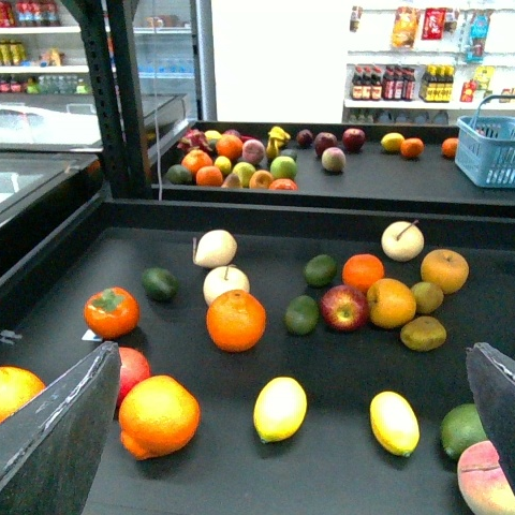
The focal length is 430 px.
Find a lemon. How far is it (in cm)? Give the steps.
Position in the image: (392, 415)
Opposite edges: (379, 393), (409, 455)
Size in the image = sqrt((409 - 379)^2 + (455 - 393)^2) = 69 px
True size: about 8.5 cm
Depth = focal length * true size / size in the image = 430 * 8.5 / 69 = 53.0 cm
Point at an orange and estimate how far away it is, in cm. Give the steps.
Position in the image: (159, 410)
Opposite edges: (129, 392), (183, 446)
Size in the image = sqrt((183 - 129)^2 + (446 - 392)^2) = 76 px
True size: about 9.6 cm
Depth = focal length * true size / size in the image = 430 * 9.6 / 76 = 54.3 cm
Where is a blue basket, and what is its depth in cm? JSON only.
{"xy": [499, 147], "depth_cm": 146.6}
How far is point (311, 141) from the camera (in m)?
1.952
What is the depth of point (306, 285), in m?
0.889
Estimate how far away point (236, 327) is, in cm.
67.0
